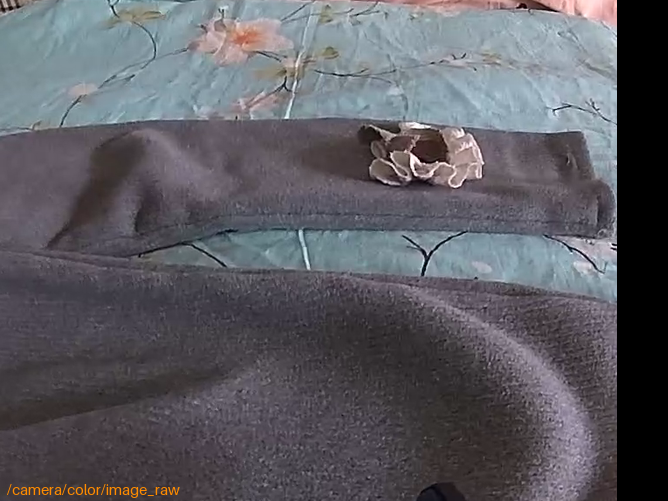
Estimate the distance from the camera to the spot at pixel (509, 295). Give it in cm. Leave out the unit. 19
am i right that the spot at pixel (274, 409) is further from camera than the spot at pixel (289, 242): No.
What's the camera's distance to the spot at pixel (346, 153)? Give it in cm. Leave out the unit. 31
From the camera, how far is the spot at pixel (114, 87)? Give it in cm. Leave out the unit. 45
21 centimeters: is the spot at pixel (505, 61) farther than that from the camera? Yes.
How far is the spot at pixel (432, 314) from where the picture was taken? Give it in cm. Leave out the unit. 18
